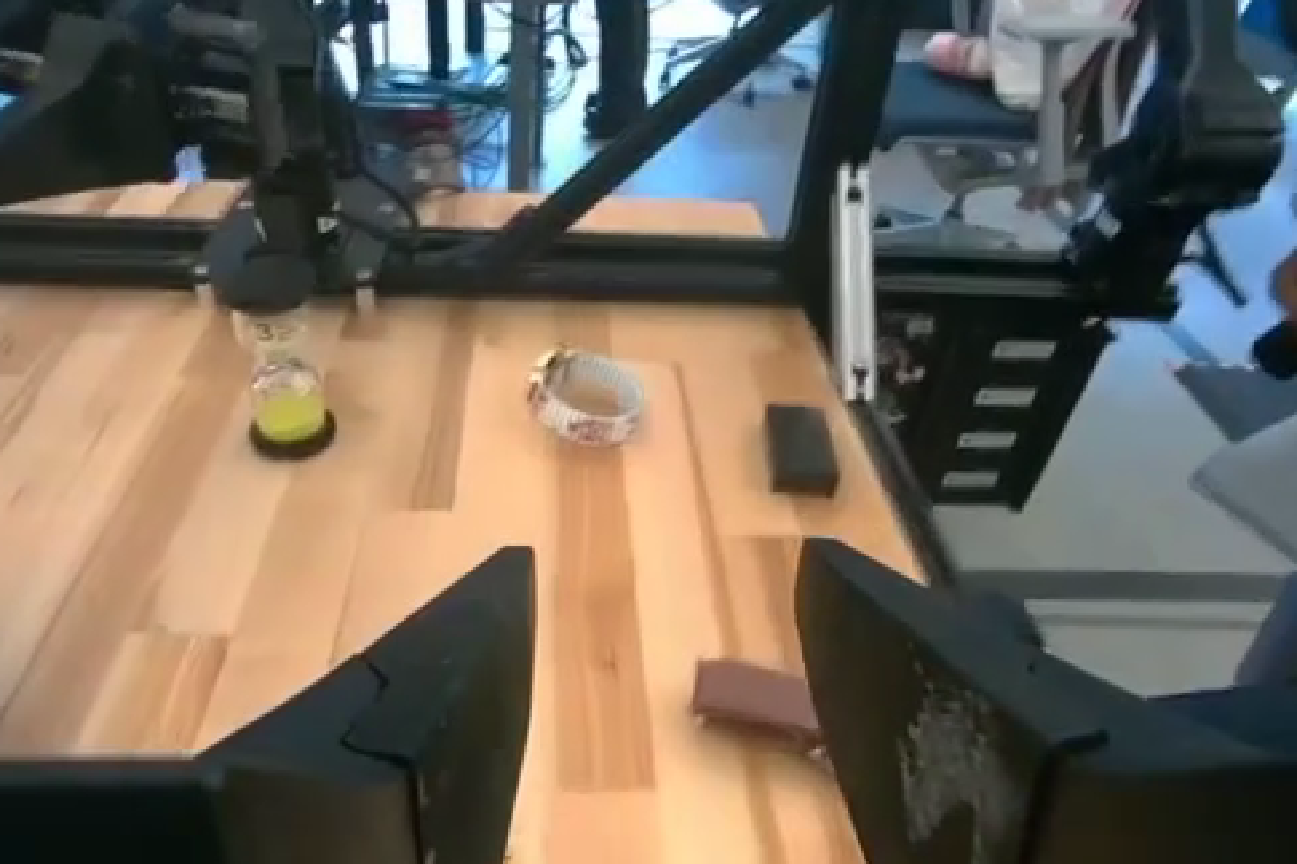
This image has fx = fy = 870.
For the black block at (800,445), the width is 3.7 centimetres.
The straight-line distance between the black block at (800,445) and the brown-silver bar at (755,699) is 17.7 centimetres.
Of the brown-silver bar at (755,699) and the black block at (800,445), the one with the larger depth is the black block.
